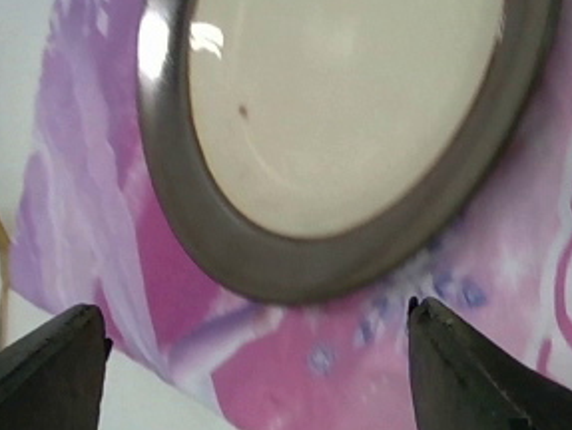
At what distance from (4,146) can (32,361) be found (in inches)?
19.46

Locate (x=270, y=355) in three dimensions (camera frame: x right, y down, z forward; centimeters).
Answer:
(-0.7, 5.9, 33.0)

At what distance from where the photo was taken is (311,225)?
31.2 centimetres

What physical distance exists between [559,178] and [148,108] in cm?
20.5

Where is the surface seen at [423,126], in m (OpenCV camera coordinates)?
(0.049, -0.032, 0.284)

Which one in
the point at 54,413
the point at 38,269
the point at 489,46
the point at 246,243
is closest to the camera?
the point at 54,413

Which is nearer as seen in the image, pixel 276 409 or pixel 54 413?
pixel 54 413

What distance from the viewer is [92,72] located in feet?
1.54

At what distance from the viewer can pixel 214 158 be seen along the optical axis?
36.1 cm

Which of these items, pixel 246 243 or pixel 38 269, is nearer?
pixel 246 243

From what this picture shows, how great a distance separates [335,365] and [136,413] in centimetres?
16.3

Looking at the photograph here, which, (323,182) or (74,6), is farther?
(74,6)

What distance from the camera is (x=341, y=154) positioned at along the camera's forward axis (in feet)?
1.02

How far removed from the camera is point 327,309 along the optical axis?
31.2 centimetres

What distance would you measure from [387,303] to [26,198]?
12.21 inches

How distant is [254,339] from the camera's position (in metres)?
0.34

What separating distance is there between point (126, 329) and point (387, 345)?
167 millimetres

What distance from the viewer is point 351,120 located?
0.31m

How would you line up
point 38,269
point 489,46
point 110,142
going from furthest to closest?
point 38,269 > point 110,142 > point 489,46

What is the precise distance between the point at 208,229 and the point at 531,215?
14.5cm

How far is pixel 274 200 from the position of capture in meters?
0.34

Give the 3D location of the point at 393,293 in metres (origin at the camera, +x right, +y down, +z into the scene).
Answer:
(0.039, 0.029, 0.288)

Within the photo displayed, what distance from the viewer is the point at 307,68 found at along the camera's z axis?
0.33 metres
